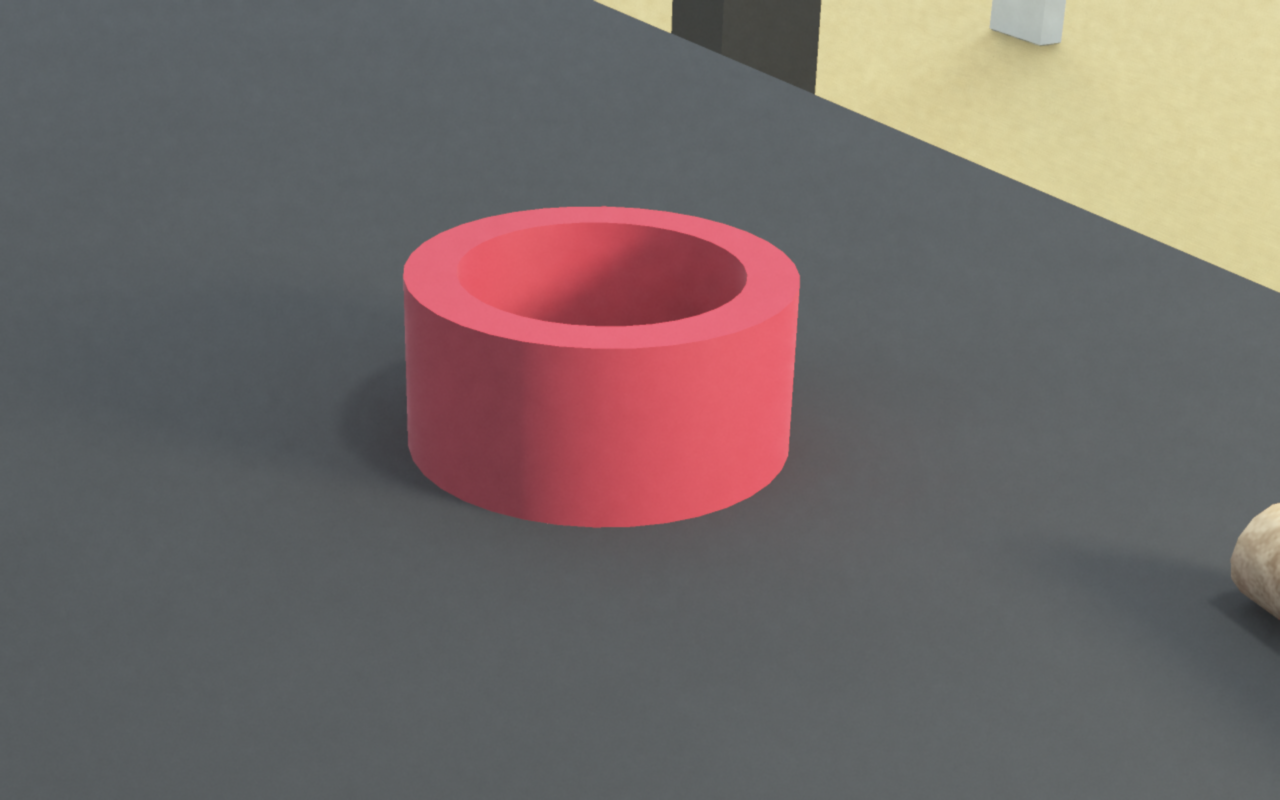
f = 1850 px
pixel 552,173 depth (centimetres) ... 71.2
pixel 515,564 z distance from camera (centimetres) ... 43.9
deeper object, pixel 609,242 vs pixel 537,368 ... pixel 609,242
